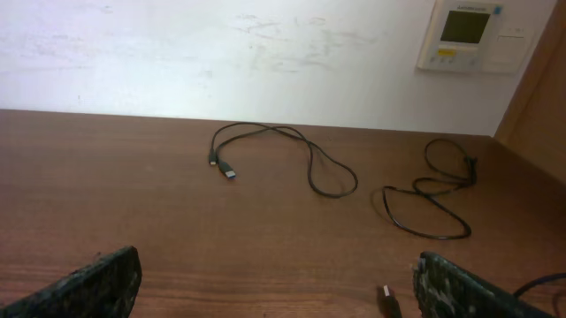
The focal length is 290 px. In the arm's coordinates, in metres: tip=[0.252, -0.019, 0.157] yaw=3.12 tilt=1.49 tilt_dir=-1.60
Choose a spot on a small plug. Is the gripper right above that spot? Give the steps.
Small plug: at (225, 167)
Where the gripper would land: below the image
Error right in the image ≈ -0.077 m
Error up in the image ≈ 0.317 m
Image right, in the arm's axes = (cos(yaw), sin(yaw)) = (cos(3.12), sin(3.12)) = (-1.000, 0.022)
Image up, in the arm's axes = (-sin(yaw), cos(yaw)) = (-0.022, -1.000)
Move = error right · image right + error up · image up = -0.077 · (-1.000, 0.022) + 0.317 · (-0.022, -1.000) = (0.070, -0.319) m
New position = tip + move = (0.252, -0.019) + (0.070, -0.319) = (0.322, -0.338) m
Distance to move = √(0.070² + (-0.319)²) = 0.327 m
Lined up (within 0.02 m)? 0.327 ≥ 0.02, so no
